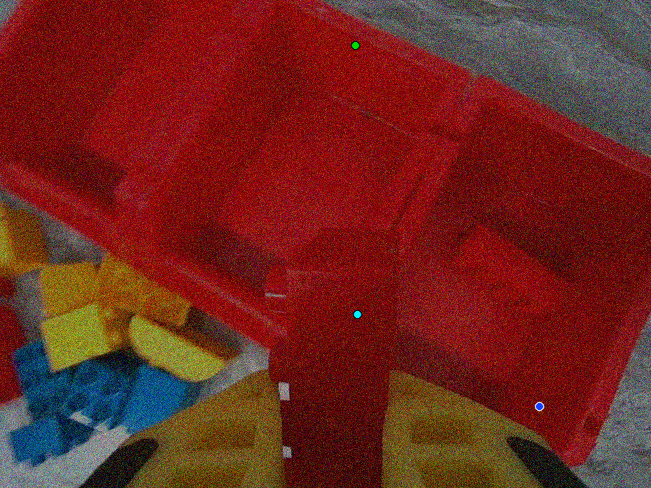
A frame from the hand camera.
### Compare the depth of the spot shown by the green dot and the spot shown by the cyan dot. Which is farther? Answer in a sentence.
Of the spot shown by the green dot and the spot shown by the cyan dot, the one farther from the camera is the spot shown by the green dot.

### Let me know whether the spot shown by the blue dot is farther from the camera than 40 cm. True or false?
false

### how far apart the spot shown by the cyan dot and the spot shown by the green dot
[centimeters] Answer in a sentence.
The spot shown by the cyan dot and the spot shown by the green dot sit about 18.1 cm from each other.

